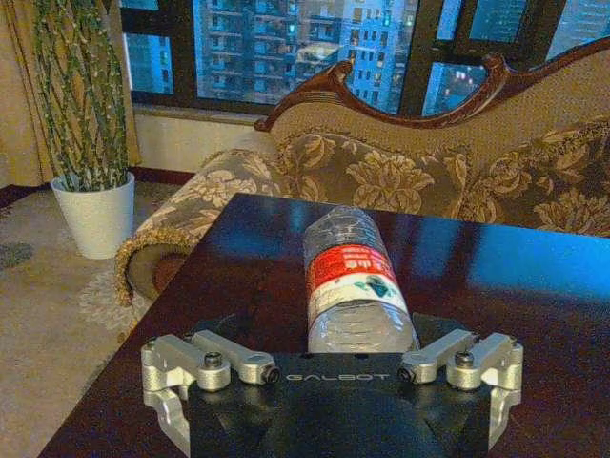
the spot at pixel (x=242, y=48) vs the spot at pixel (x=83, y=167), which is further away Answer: It would be the spot at pixel (x=242, y=48).
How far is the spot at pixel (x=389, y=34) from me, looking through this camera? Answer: The camera is 2.03 m from the spot at pixel (x=389, y=34).
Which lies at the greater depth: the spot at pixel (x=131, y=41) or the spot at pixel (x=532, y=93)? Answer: The spot at pixel (x=131, y=41), by depth.
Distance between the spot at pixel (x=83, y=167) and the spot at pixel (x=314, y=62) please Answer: About 1.34 m.
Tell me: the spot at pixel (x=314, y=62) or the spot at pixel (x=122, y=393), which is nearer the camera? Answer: Closer: the spot at pixel (x=122, y=393)
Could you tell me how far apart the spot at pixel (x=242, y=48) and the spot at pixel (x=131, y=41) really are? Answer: The distance is about 0.65 m.
